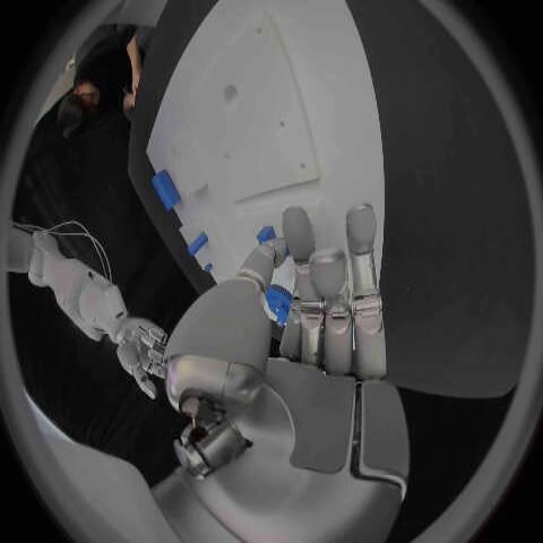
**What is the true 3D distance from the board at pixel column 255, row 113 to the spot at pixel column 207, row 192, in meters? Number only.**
0.130

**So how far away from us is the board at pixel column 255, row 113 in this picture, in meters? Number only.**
0.101

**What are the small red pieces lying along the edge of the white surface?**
They are blue, not red.

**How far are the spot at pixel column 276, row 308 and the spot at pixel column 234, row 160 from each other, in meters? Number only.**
0.182

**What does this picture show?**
A wrist-camera view shows a grey robotic hand reaching over a white surface with small blue pieces, with another robotic hand to the left and a person in the background.

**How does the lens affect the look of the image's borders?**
The view is a wide, fisheye-like circle with dark, blurred edges.

